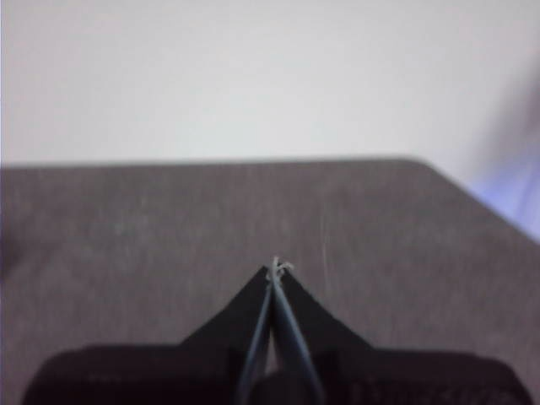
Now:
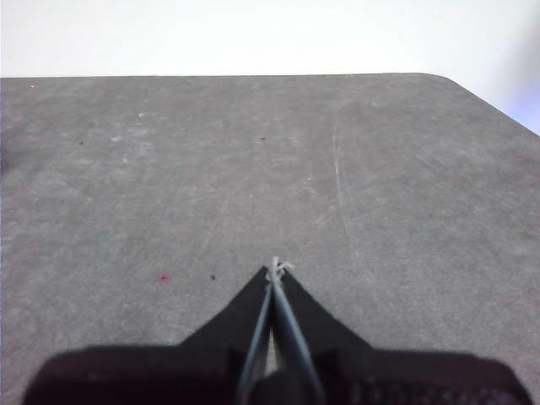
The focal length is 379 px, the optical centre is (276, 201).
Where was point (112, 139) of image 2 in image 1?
[116, 227]
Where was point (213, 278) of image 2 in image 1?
hidden
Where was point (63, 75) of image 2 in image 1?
[71, 164]
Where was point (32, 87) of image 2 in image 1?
[41, 176]
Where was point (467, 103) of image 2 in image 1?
[443, 185]
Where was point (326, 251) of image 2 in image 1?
hidden
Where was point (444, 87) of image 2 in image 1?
[421, 170]
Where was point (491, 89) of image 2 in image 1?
[465, 170]
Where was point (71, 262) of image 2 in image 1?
hidden
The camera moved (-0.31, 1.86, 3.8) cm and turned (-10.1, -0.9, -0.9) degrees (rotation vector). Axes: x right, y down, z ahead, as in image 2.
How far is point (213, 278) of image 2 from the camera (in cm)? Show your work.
Match in image 1: hidden, so can't triangulate
Depth ≈ 28.9 cm
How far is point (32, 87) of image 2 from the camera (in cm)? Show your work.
Match in image 1: (41, 176)
Lens distortion: small
With the camera's turn undone = (41, 176) rotated by (10.1, 0.9, 0.9) degrees = (44, 104)
Shift in y = 104 − 87 = 17 px
Pixels from centre = 104 − 201 = -97 px
Depth = (focal length × move down − pixels from centre × move ahead) ÷ shift = (379 × 1.86 − (-97) × 3.8) ÷ 17 = (704.94 − (-368.6)) ÷ 17 = 1073.54 ÷ 17 = 63.1 cm
